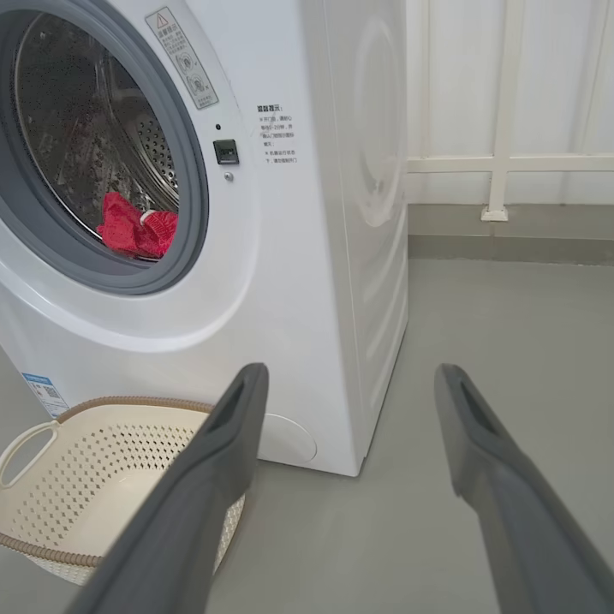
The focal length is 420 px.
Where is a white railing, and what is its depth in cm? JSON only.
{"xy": [587, 161], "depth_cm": 99.3}
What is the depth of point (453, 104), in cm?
102.9
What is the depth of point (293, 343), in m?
0.463
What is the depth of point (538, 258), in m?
1.031
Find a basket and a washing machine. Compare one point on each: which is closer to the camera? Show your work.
Basket: at (54, 515), depth ≈ 56.0 cm
Washing machine: at (214, 108), depth ≈ 36.3 cm
Compare the depths: 36.3 < 56.0
Answer: washing machine
